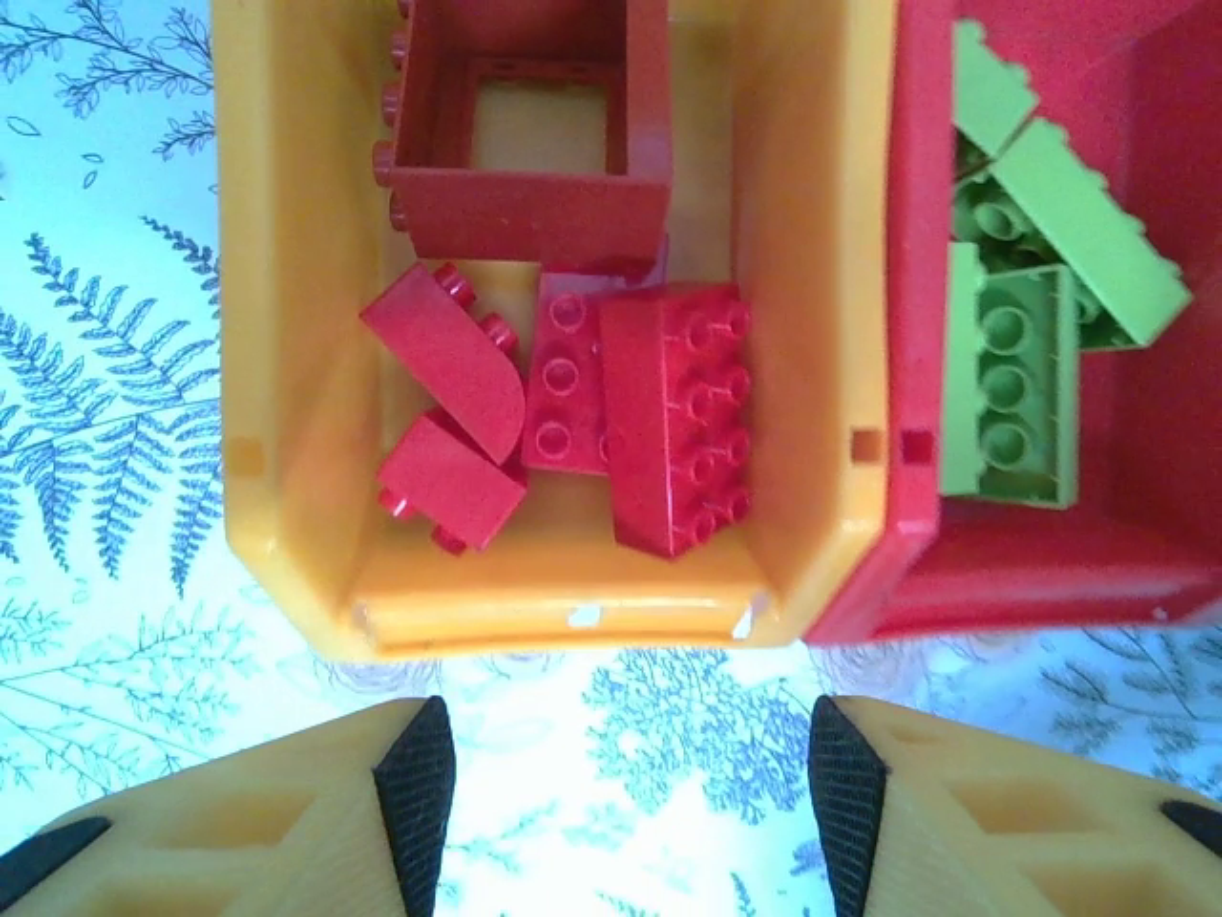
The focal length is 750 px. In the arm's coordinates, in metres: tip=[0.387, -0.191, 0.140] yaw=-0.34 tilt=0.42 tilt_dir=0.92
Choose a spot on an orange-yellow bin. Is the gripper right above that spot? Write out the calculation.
Orange-yellow bin: pixel (554, 619)
Spot straight below the gripper: (583, 589)
Offset right in the image ≈ -0.007 m
Offset up in the image ≈ -0.008 m
Image right, in the arm's axes = (cos(yaw), sin(yaw)) = (cos(-0.34), sin(-0.34)) = (0.943, -0.333)
Image up, in the arm's axes = (-sin(yaw), cos(yaw)) = (0.333, 0.943)
Move = offset right * image right + offset up * image up = -0.007 * (0.943, -0.333) + (-0.008) * (0.333, 0.943) = (-0.009, -0.005) m
New position = tip + move = (0.387, -0.191) + (-0.009, -0.005) = (0.378, -0.196) m
Length of the move = sqrt((-0.009)^2 + (-0.005)^2) = 0.010 m
Lined up (within 0.02 m)? 0.010 < 0.02, so yes
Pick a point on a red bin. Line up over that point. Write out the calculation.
Red bin: pixel (993, 572)
Spot straight below the gripper: (583, 589)
Offset right in the image ≈ 0.102 m
Offset up in the image ≈ -0.001 m
Image right, in the arm's axes = (cos(yaw), sin(yaw)) = (cos(-0.34), sin(-0.34)) = (0.943, -0.333)
Image up, in the arm's axes = (-sin(yaw), cos(yaw)) = (0.333, 0.943)
Move = offset right * image right + offset up * image up = 0.102 * (0.943, -0.333) + (-0.001) * (0.333, 0.943) = (0.096, -0.035) m
New position = tip + move = (0.387, -0.191) + (0.096, -0.035) = (0.483, -0.226) m
Length of the move = sqrt(0.096^2 + (-0.035)^2) = 0.102 m
Lined up before moving (within 0.02 m)? 0.102 >= 0.02, so no
